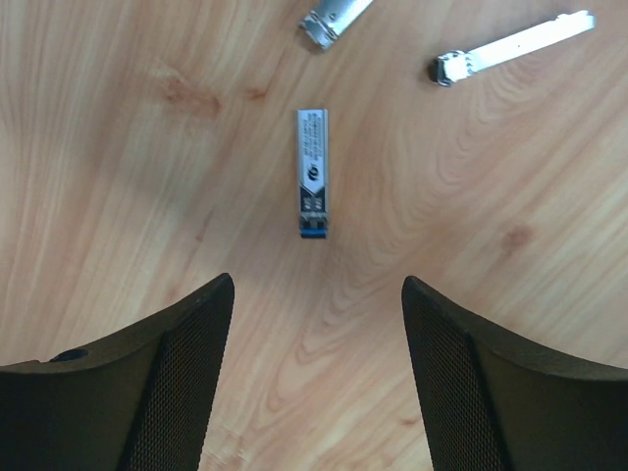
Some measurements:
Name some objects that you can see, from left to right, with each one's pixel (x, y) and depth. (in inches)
1. silver metal transceiver module: [312, 125]; 6.5 in
2. silver metal transceiver module: [325, 25]; 5.8 in
3. silver metal transceiver module: [452, 67]; 5.8 in

